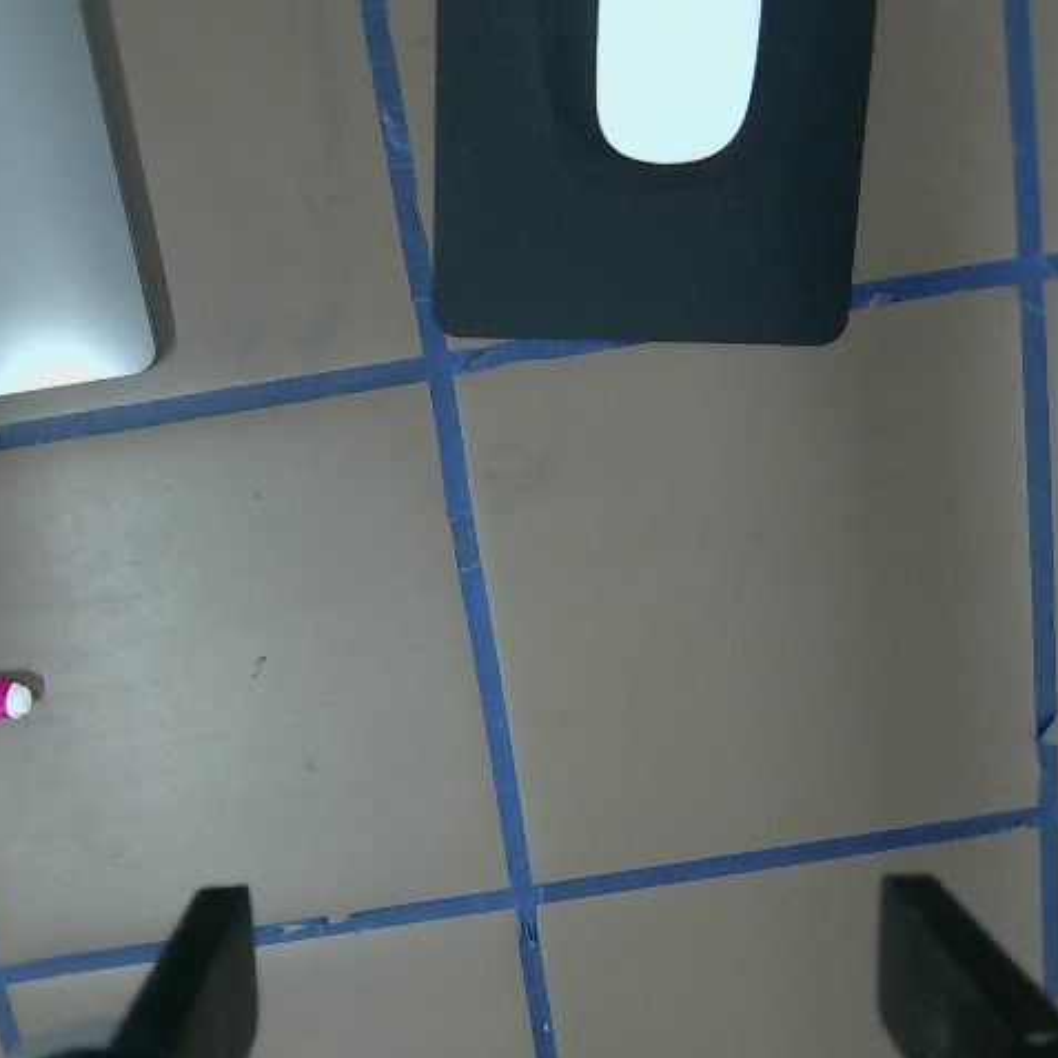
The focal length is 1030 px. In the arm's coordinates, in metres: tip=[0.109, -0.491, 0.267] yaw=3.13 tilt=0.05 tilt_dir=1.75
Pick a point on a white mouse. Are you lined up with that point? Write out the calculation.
White mouse: pixel (673, 56)
Where the gripper would land: (507, 568)
Gap right in the picture ≈ 0.064 m
Gap up in the picture ≈ 0.194 m
Picture right, in the arm's axes = (cos(yaw), sin(yaw)) = (cos(3.13), sin(3.13)) = (-1.000, 0.012)
Picture up, in the arm's axes = (-sin(yaw), cos(yaw)) = (-0.012, -1.000)
Move = gap right × picture right + gap up × picture up = 0.064 × (-1.000, 0.012) + 0.194 × (-0.012, -1.000) = (-0.066, -0.193) m
Goal = tip + move = (0.109, -0.491) + (-0.066, -0.193) = (0.043, -0.684) m
Length of the move = √((-0.066)² + (-0.193)²) = 0.204 m
Lined up (within 0.02 m)? 0.204 ≥ 0.02, so no
